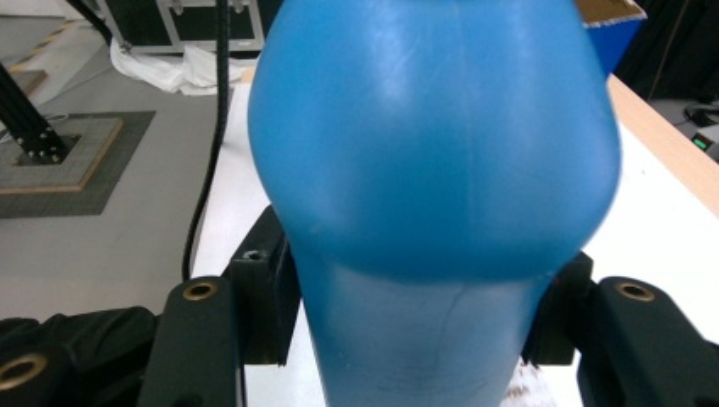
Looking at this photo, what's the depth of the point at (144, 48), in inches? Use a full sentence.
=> The camera is separated from the point at (144, 48) by 69.2 inches.
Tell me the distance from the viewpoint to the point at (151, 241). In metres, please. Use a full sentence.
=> The point at (151, 241) appears at a camera distance of 1.161 metres.
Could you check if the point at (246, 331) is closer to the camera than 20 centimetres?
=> yes
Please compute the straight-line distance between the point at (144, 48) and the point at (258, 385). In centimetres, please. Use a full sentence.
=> The actual distance between the point at (144, 48) and the point at (258, 385) is close to 198.2 centimetres.
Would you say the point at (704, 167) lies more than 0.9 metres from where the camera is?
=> no
